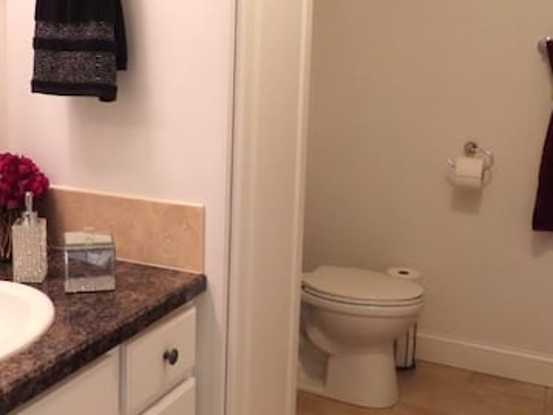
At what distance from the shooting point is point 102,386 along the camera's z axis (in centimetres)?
131

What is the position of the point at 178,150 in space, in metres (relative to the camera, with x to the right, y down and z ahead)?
(-0.22, -0.13, 1.62)

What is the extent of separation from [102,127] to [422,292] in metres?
1.59

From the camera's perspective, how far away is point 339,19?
316 cm

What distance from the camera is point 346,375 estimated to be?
2.88m

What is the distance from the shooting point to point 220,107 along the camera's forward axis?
61.3 inches

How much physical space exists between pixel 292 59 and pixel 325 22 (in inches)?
56.7

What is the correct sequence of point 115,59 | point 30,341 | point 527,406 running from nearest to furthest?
point 30,341 < point 115,59 < point 527,406

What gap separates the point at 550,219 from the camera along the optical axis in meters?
2.94

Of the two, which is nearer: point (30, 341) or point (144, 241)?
point (30, 341)

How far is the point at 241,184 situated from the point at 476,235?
1768 millimetres

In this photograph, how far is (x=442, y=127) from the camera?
3.08 metres

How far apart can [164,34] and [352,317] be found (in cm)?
148

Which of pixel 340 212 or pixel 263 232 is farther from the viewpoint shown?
pixel 340 212

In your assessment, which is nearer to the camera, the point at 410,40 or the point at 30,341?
the point at 30,341

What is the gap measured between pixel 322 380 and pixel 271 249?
1315 millimetres

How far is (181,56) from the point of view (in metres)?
1.57

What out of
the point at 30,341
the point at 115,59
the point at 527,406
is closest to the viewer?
the point at 30,341

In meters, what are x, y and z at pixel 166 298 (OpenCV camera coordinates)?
(-0.23, 0.19, 1.48)

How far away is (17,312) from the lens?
1369 millimetres

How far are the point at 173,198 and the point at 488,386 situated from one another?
6.45ft

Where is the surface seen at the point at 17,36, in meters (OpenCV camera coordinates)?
(-0.64, -0.43, 1.72)

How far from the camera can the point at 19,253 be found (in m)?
1.49
